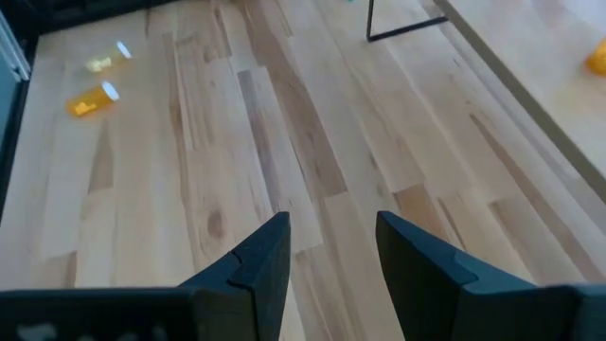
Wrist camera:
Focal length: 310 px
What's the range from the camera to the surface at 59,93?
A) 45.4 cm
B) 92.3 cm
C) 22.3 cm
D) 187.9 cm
A) 45.4 cm
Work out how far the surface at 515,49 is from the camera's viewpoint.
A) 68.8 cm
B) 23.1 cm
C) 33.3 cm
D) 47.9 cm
B) 23.1 cm
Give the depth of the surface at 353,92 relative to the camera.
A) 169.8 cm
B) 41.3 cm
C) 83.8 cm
B) 41.3 cm
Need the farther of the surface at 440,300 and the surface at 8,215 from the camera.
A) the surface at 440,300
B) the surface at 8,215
B) the surface at 8,215
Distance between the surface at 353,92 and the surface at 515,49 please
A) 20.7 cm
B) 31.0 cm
A) 20.7 cm
